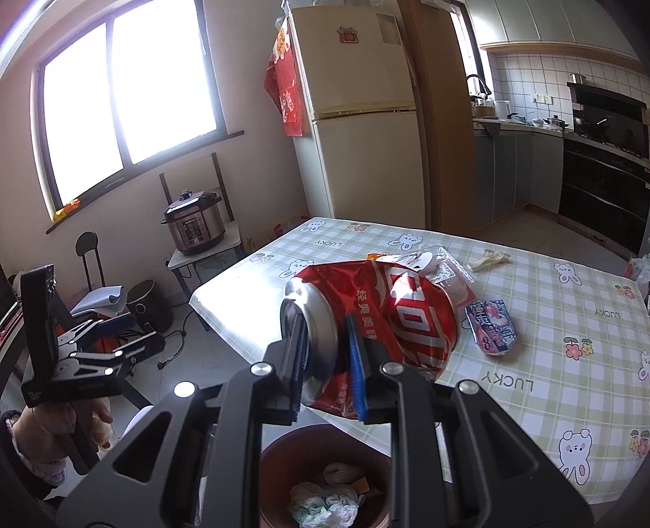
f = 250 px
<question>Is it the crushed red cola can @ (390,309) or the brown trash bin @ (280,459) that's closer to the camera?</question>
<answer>The crushed red cola can.</answer>
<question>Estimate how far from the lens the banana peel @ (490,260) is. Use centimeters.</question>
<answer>About 51.2 cm.</answer>
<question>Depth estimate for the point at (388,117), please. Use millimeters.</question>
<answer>About 875 mm.</answer>
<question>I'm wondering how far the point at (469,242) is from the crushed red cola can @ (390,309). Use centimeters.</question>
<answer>About 61.9 cm.</answer>
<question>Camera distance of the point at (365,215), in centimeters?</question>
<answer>About 103.5 cm.</answer>
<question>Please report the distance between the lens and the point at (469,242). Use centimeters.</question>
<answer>About 61.6 cm.</answer>
